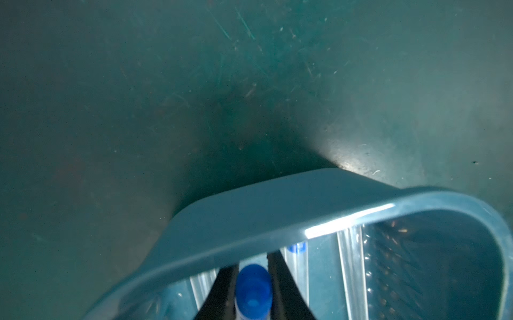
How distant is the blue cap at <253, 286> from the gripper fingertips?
About 22 mm
